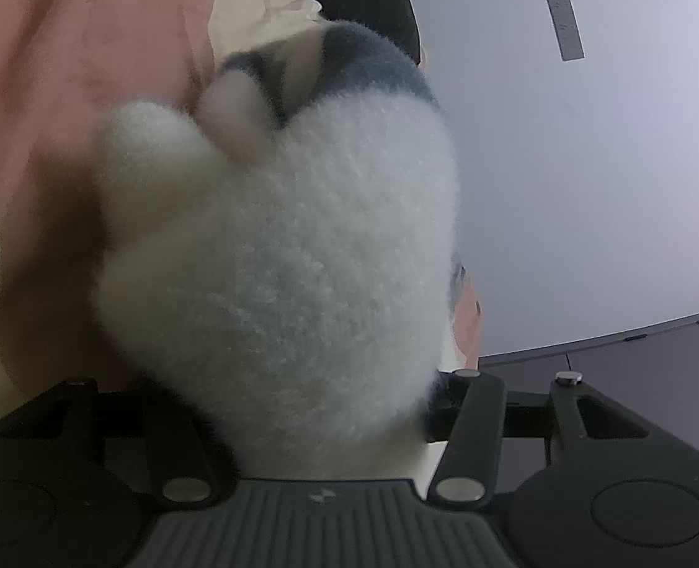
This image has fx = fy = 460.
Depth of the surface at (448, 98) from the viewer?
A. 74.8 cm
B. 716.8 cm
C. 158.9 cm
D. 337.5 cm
C
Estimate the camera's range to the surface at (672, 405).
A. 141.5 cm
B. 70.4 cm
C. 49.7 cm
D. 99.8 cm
A
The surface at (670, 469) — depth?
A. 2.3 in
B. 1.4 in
A
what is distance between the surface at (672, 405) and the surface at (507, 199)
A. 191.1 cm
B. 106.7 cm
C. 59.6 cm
B
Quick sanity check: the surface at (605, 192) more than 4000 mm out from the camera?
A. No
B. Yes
A
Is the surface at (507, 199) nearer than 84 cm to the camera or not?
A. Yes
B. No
B
